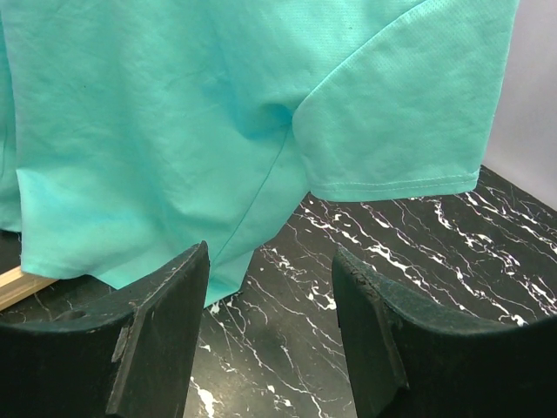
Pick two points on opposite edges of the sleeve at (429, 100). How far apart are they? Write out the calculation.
Actual size ≈ 11.5 cm
Edge pixels: (304, 100), (497, 100)
Size in pixels = 497 - 304 = 193 px
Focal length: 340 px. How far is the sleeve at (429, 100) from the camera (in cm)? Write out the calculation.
Depth = focal length * actual size / size in pixels = 340 * 11.5 / 193 = 20.3 cm
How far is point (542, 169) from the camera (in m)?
0.698
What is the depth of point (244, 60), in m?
0.239
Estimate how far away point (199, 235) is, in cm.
36.3
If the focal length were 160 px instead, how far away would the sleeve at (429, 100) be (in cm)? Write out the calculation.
Depth = focal length * actual size / size in pixels = 160 * 11.5 / 193 = 9.5 cm
